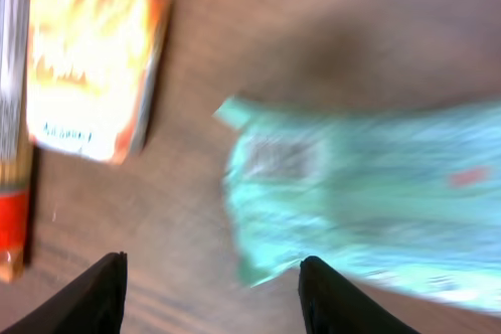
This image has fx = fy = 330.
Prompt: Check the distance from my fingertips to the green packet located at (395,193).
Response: 81 mm

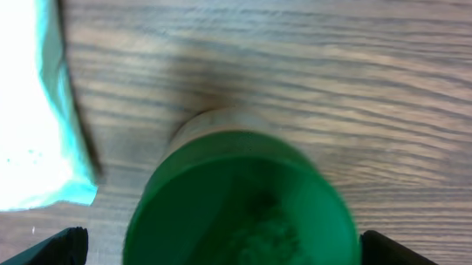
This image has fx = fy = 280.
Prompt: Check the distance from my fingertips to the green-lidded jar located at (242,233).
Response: 26 mm

